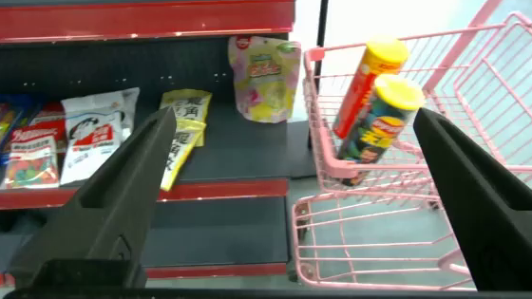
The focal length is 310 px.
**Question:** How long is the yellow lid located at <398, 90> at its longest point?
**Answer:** 6.9 cm

